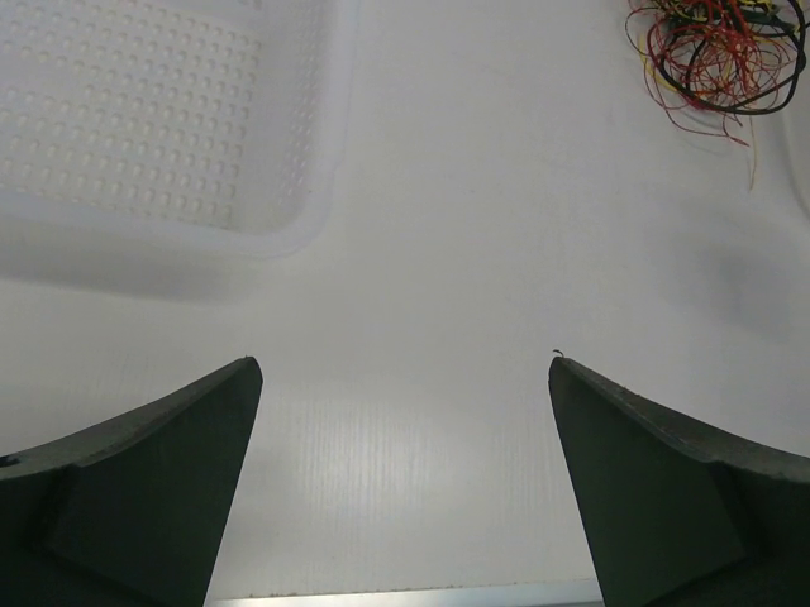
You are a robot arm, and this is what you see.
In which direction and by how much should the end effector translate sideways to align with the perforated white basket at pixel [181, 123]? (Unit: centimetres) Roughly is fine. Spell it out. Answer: Left: fourteen centimetres.
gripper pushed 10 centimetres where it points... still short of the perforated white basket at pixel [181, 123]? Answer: Yes.
